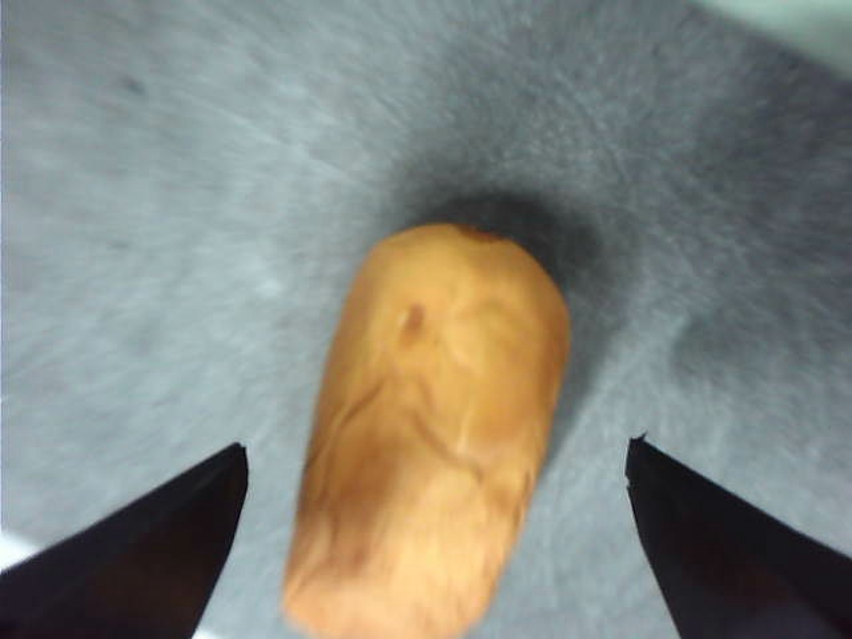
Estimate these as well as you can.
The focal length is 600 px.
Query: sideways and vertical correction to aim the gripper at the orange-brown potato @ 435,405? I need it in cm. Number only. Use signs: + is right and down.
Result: [-0.1, -1.8]
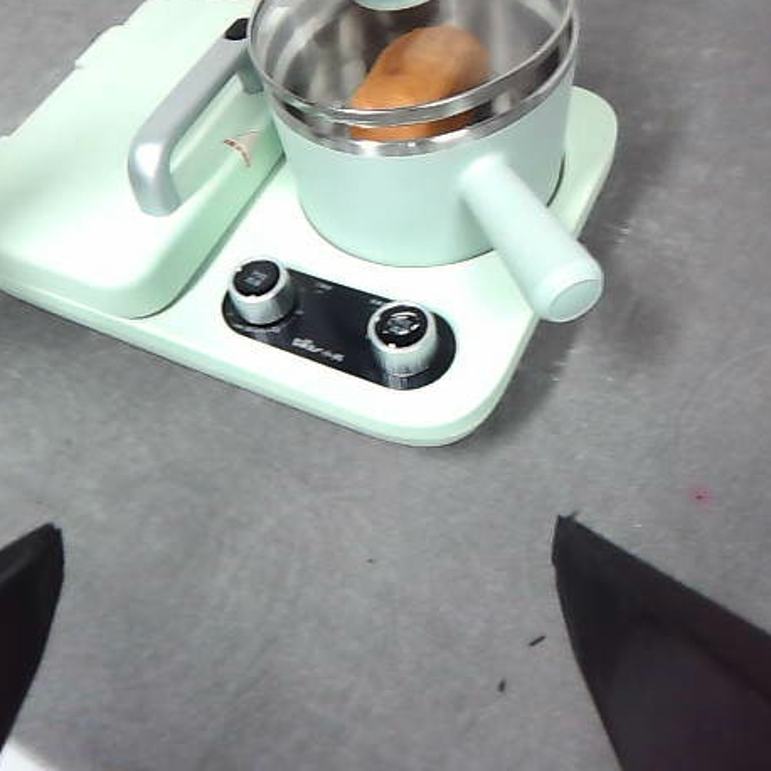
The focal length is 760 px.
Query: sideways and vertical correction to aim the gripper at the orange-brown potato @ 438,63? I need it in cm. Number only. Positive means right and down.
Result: [6.6, -7.5]
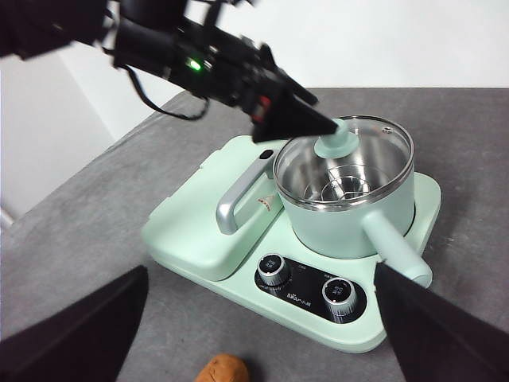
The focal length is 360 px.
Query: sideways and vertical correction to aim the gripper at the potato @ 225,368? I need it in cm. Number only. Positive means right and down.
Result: [-3.7, 23.3]
